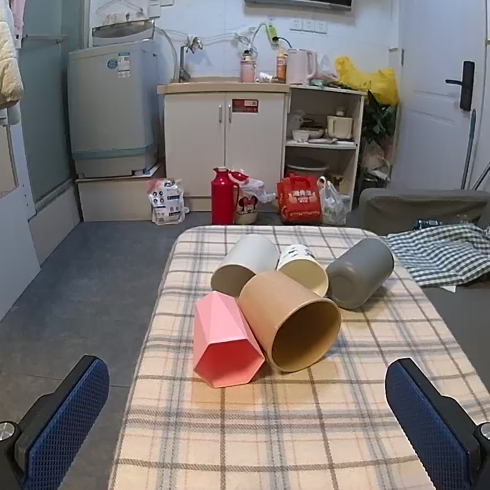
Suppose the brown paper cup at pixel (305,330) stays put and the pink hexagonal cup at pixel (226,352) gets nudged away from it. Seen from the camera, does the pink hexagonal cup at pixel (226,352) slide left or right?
Left
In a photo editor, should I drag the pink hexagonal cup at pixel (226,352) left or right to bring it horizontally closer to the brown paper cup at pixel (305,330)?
Right
